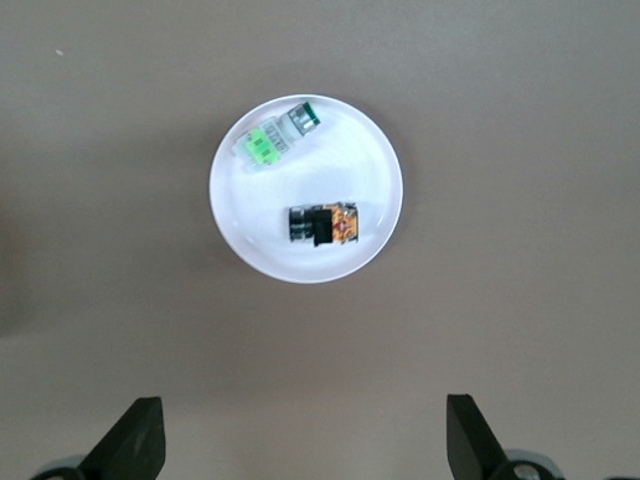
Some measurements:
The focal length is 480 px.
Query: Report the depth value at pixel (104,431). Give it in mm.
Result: Its depth is about 579mm.
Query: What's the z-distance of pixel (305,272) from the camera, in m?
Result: Somewhere near 0.495m.
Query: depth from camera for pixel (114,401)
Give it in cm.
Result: It's about 56.6cm away.
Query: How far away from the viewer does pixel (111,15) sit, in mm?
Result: The camera is 434mm from pixel (111,15).
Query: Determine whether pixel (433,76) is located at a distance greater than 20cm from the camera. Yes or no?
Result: yes
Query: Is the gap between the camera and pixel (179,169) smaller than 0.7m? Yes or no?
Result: yes
